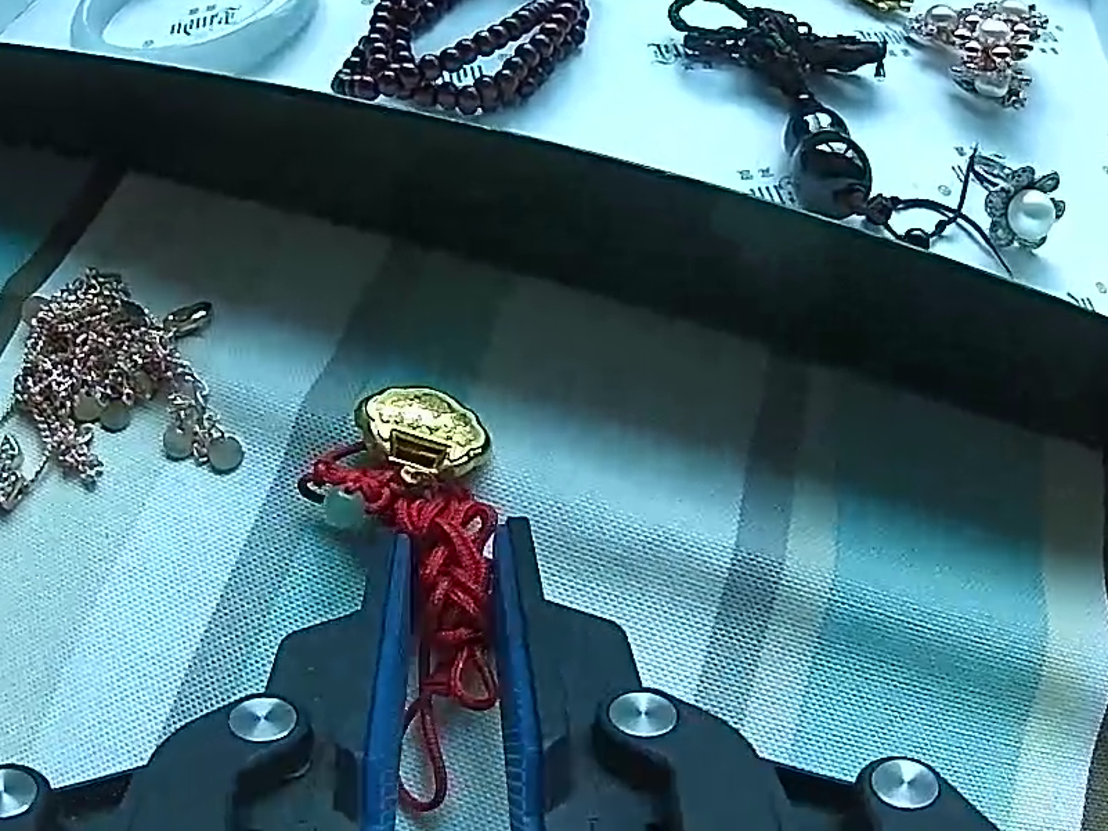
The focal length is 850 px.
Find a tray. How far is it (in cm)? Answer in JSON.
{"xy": [581, 213], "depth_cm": 13.7}
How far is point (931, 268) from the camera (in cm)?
11.5
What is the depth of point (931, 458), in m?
0.133
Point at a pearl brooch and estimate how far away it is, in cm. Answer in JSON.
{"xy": [1027, 209], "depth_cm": 14.7}
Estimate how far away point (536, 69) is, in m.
0.184
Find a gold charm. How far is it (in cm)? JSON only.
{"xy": [419, 430], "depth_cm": 13.2}
